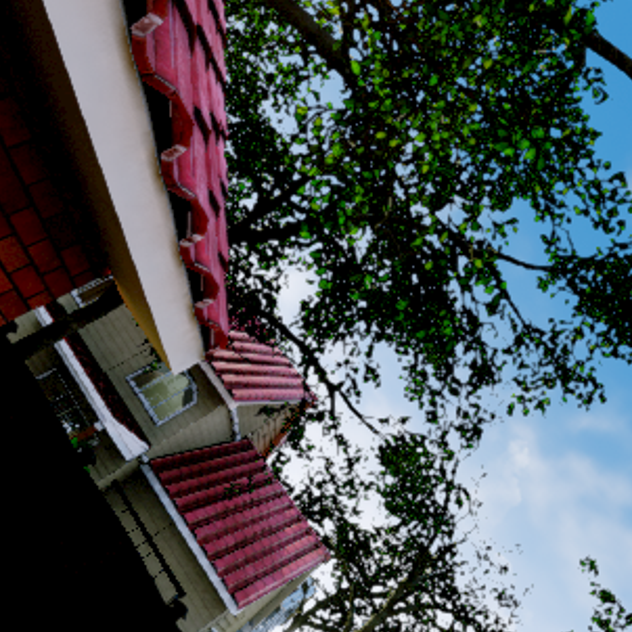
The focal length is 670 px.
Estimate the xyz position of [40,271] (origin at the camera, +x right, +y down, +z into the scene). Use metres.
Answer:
(-1.39, -0.24, 3.70)

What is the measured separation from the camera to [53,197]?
336cm

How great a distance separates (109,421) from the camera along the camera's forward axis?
59.9 ft

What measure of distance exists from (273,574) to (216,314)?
19053mm

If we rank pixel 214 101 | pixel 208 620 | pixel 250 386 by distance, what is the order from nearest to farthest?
pixel 214 101 → pixel 208 620 → pixel 250 386

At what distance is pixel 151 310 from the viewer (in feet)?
11.1

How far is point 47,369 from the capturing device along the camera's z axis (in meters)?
22.2

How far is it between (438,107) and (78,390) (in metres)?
16.5

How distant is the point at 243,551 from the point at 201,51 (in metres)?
19.7

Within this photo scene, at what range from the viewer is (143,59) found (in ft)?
7.24

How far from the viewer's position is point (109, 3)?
79.8 inches

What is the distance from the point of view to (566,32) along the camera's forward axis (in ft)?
27.5

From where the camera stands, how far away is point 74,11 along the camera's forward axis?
1.99 m

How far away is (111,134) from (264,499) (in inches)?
881

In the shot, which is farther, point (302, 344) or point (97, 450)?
point (97, 450)

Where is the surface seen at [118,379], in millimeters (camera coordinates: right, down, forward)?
(-6031, 1994, 22131)

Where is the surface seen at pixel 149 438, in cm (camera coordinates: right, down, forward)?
(-486, 370, 2121)

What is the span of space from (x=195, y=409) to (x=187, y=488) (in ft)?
8.04

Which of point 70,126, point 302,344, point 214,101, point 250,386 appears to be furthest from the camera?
point 250,386

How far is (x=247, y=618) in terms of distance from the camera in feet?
80.2

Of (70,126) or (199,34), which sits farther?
(199,34)

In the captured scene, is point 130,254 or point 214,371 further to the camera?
point 214,371

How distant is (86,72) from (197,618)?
20.1 m
